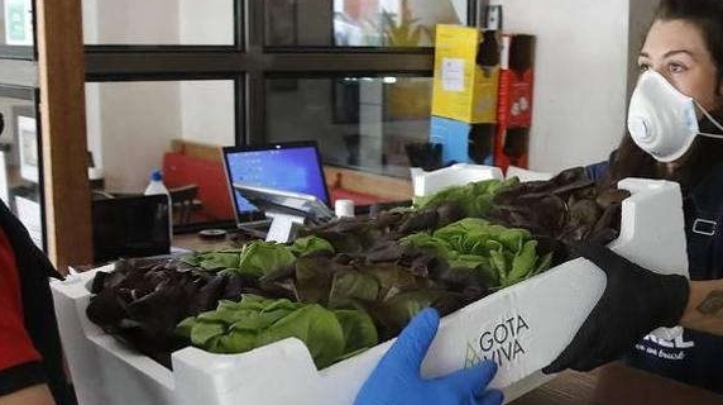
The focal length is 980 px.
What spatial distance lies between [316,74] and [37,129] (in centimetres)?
158

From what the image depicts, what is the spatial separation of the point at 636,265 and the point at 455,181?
0.60 meters

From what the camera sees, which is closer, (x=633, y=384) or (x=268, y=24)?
(x=633, y=384)

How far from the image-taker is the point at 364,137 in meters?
4.79

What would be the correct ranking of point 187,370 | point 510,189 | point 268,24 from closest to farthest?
point 187,370 → point 510,189 → point 268,24

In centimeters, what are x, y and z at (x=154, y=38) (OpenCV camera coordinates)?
(-133, -105, 622)

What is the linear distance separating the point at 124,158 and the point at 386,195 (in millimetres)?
2459

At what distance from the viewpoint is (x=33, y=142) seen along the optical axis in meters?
2.81

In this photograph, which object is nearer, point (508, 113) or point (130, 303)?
point (130, 303)

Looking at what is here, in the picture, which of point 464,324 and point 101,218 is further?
point 101,218

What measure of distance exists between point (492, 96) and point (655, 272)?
2.90 m

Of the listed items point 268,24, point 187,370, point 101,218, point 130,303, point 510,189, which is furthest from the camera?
point 268,24

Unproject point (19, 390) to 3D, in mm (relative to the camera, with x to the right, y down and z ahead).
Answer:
(-292, 160, 834)

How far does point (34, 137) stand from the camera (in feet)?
9.12

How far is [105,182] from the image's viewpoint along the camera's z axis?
5444mm

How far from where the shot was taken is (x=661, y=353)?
1946 millimetres

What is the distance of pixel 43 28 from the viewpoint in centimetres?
245

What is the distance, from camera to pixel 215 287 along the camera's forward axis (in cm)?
114

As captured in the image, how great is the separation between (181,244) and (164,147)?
2.70 metres

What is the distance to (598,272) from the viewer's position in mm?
1243

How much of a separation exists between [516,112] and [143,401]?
334cm

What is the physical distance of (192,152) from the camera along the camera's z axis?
19.3 ft

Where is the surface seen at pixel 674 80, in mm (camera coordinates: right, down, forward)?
(635, -248, 1986)
